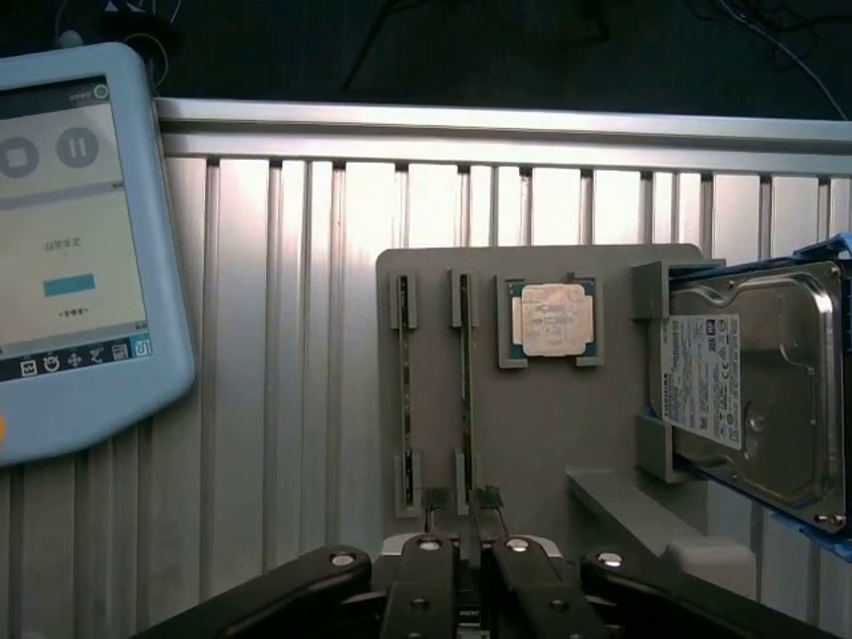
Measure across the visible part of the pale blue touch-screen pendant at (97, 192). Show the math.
True span ≈ 22.5 cm
Edge pixels: (97, 44), (97, 442)
Span in the image = 442 - 44 = 398 px
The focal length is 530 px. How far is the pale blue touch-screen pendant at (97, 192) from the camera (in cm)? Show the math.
Distance = focal length * true span / span in the image = 530 * 22.5 / 398 = 30.0 cm
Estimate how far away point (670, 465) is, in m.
0.294
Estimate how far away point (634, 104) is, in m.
1.143
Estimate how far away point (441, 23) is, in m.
1.127
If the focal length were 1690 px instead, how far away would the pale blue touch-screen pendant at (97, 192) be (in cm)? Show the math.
Distance = focal length * true span / span in the image = 1690 * 22.5 / 398 = 95.5 cm
